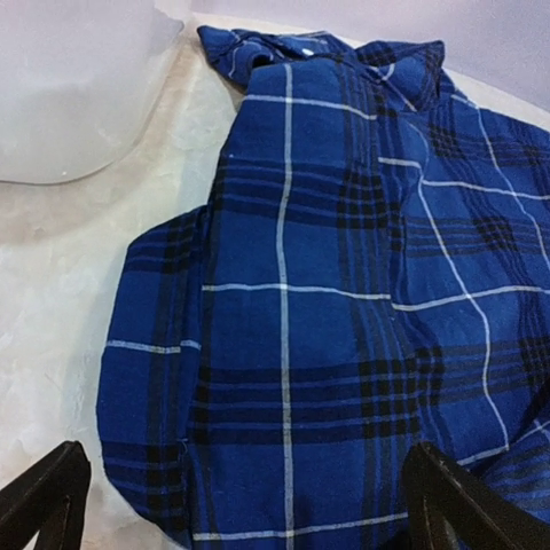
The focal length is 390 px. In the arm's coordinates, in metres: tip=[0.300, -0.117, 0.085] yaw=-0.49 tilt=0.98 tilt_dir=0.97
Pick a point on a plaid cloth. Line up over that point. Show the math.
Plaid cloth: at (389, 280)
Spot straight below the gripper: (218, 473)
Offset right in the image ≈ 0.101 m
Offset up in the image ≈ 0.107 m
Image right, in the arm's axes = (cos(yaw), sin(yaw)) = (cos(-0.49), sin(-0.49)) = (0.882, -0.471)
Image up, in the arm's axes = (-sin(yaw), cos(yaw)) = (0.471, 0.882)
Move = offset right × image right + offset up × image up = 0.101 × (0.882, -0.471) + 0.107 × (0.471, 0.882) = (0.139, 0.047) m
Target = tip + move = (0.300, -0.117) + (0.139, 0.047) = (0.439, -0.070) m
Length of the move = √(0.139² + 0.047²) = 0.147 m
Lined up to begin with (within 0.02 m)? 0.147 ≥ 0.02, so no
